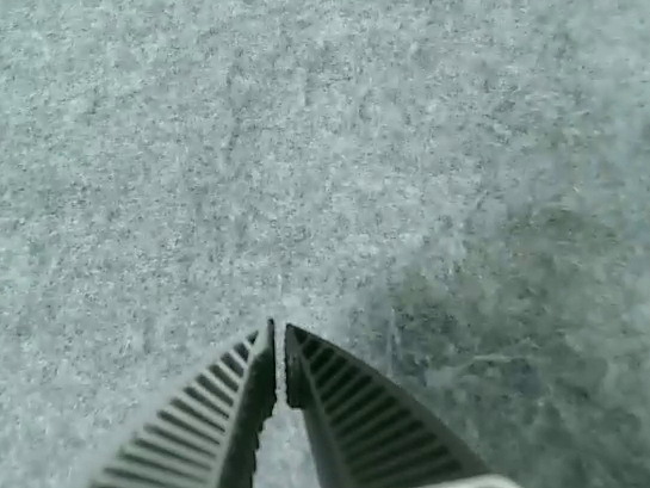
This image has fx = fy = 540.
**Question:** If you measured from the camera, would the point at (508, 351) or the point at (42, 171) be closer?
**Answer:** the point at (508, 351)

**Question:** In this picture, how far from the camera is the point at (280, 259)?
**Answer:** 8.0 inches

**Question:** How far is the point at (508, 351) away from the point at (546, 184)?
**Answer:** 2.5 inches

